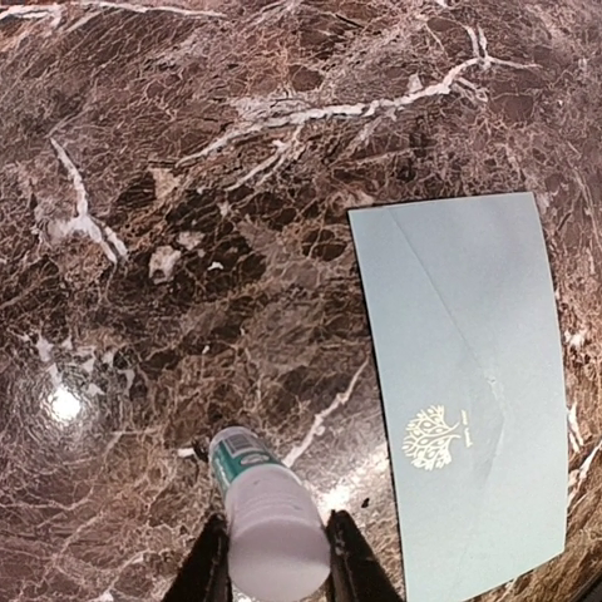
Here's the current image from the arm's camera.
does the gripper's pointing line pass within 50 mm of the flat-lying teal envelope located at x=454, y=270

No.

By how much should the gripper move forward to bring its tips level with the flat-lying teal envelope? Measure in millimetres.

About 118 mm.

From the wrist camera view, how far is the white cylinder from the fingertips? Measure in millimetres.

13 mm in a straight line.

